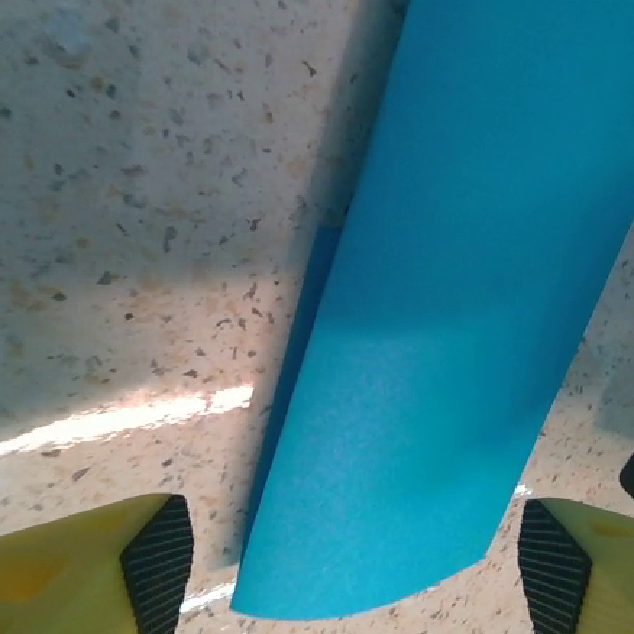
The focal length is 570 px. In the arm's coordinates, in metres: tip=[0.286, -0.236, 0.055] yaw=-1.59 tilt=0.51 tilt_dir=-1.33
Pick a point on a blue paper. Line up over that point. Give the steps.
Blue paper: at (539, 83)
Spot straight below the gripper: (274, 418)
Gap right in the picture ≈ 0.066 m
Gap up in the picture ≈ 0.069 m
Picture right, in the arm's axes = (cos(yaw), sin(yaw)) = (cos(-1.59), sin(-1.59)) = (-0.019, -1.000)
Picture up, in the arm's axes = (-sin(yaw), cos(yaw)) = (1.000, -0.019)
Move = gap right × picture right + gap up × picture up = 0.066 × (-0.019, -1.000) + 0.069 × (1.000, -0.019) = (0.068, -0.067) m
New position = tip + move = (0.286, -0.236) + (0.068, -0.067) = (0.354, -0.303) m
Length of the move = √(0.068² + (-0.067)²) = 0.095 m
Lined up before the move (within 0.02 m)? 0.095 ≥ 0.02, so no
